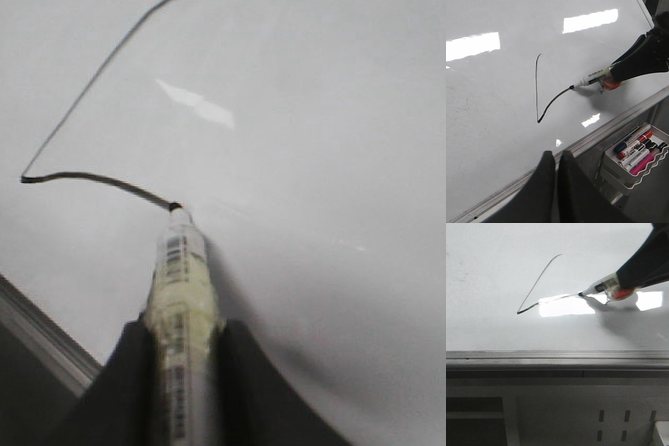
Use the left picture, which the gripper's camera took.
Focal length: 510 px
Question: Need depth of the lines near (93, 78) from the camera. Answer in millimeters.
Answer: In camera coordinates, the lines near (93, 78) has a depth of 194 mm.

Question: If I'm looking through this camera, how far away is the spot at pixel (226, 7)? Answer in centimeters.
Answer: Relative to the camera, the spot at pixel (226, 7) sits at a depth of 17 cm.

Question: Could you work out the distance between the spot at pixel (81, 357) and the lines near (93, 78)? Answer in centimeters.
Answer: The lines near (93, 78) lies at a distance from the spot at pixel (81, 357) of about 11 cm.

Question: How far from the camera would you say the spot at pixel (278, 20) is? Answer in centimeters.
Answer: The estimated depth of the spot at pixel (278, 20) from the camera is 16 cm.

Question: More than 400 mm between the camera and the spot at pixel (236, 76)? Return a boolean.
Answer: false

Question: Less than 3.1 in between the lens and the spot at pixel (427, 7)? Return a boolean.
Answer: false

